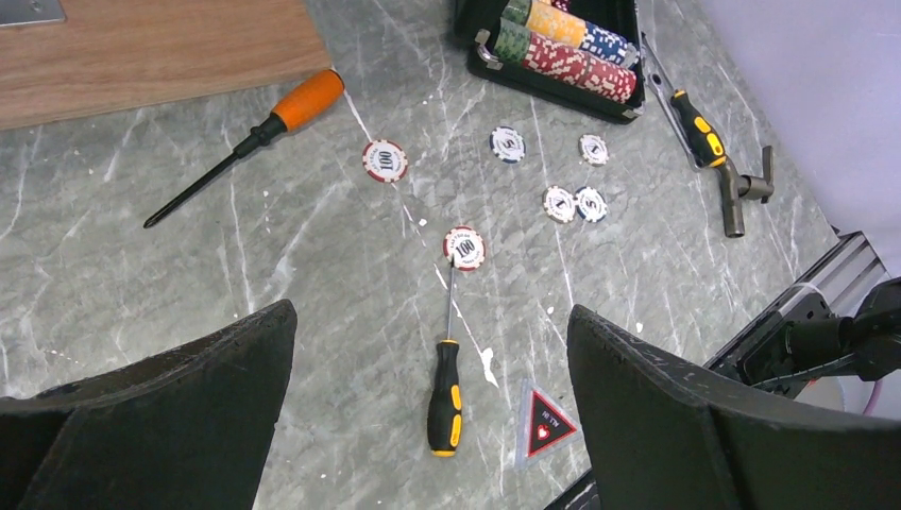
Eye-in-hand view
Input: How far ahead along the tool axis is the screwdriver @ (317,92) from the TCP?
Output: 25.2 centimeters
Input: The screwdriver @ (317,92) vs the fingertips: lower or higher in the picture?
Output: higher
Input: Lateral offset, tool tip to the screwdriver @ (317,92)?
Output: 10.2 centimeters to the left
